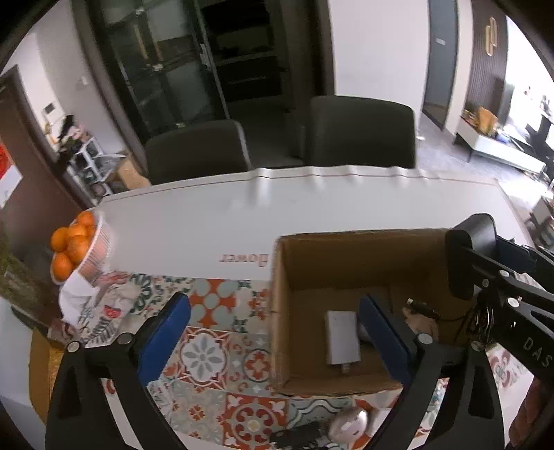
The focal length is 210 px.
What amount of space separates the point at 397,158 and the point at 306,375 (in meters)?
0.679

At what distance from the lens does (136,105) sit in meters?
1.132

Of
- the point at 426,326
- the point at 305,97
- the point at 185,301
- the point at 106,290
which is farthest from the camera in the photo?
the point at 305,97

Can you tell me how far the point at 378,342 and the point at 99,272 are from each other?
503 mm

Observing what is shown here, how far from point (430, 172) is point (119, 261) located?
2.833 ft

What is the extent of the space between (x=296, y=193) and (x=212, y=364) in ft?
1.259

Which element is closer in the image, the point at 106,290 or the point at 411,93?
the point at 106,290

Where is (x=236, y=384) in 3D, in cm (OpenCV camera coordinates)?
(-5.7, 22.5, 26.1)

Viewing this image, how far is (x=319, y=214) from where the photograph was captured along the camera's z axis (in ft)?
1.405

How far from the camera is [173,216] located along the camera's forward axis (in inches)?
19.28

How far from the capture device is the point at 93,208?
0.483 metres

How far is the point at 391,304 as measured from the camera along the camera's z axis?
0.942 feet

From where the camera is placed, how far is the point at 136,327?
12.98 inches

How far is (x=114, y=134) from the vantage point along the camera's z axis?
1.203 metres

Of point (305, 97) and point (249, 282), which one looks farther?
point (305, 97)

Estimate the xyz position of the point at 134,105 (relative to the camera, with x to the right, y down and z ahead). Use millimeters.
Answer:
(-1065, -989, 1124)

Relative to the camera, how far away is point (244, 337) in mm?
306
